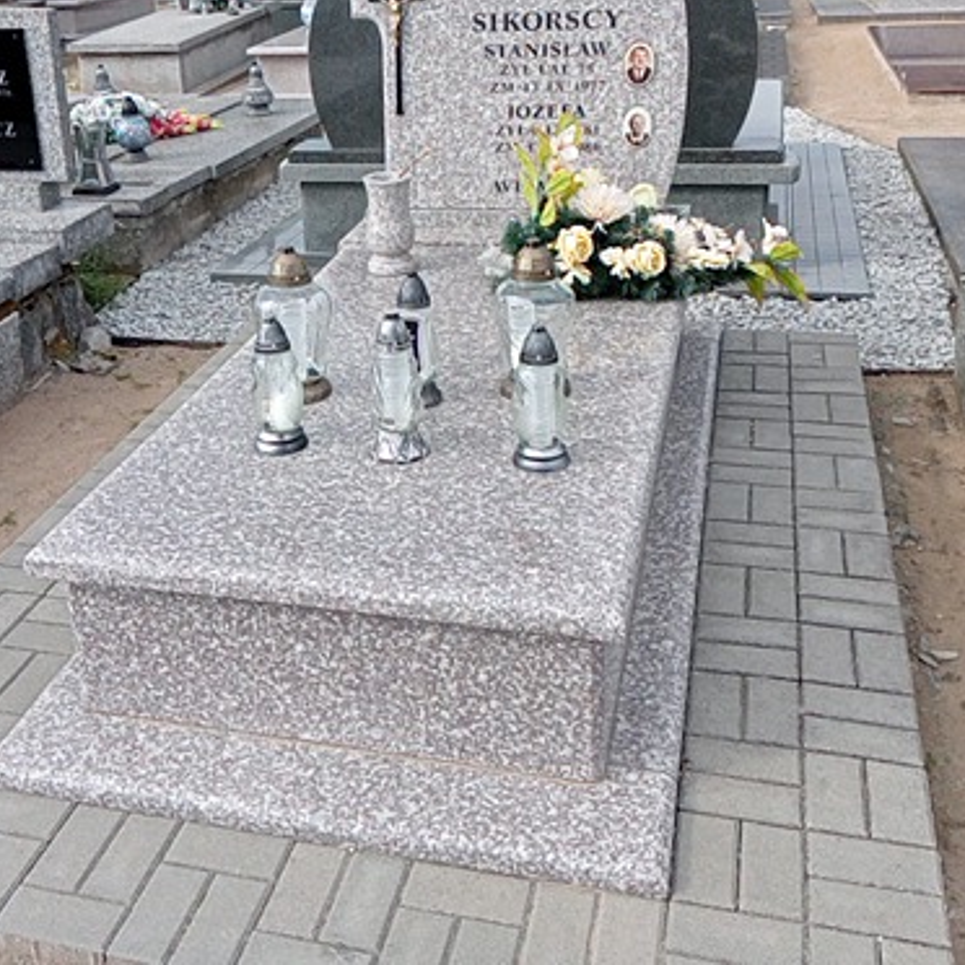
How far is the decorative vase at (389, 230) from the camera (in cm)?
376.2
